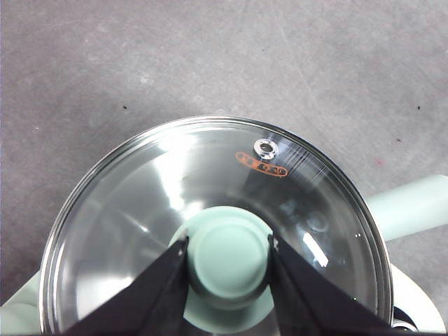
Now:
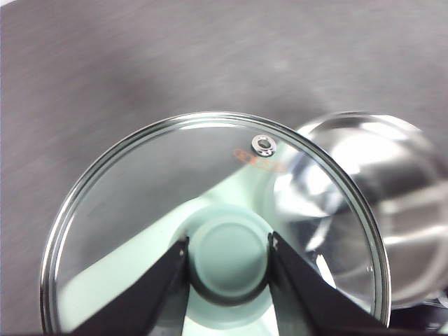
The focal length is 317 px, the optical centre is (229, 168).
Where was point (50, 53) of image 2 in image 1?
out of view
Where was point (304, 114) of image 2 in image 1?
hidden
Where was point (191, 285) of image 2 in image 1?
moved
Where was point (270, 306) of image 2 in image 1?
moved
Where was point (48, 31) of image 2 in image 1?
out of view
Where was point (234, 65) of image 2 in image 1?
[81, 91]
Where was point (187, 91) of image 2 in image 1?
[18, 138]
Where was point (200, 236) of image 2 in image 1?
moved
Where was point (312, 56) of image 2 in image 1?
[182, 59]
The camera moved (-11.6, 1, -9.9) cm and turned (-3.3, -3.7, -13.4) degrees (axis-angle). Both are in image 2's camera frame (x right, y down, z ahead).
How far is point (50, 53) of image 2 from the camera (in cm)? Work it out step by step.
Match in image 1: out of view, so can't triangulate
Depth by eye ≈ 41.6 cm
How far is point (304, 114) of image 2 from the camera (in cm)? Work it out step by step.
Match in image 1: hidden, so can't triangulate
Depth by eye ≈ 42.6 cm
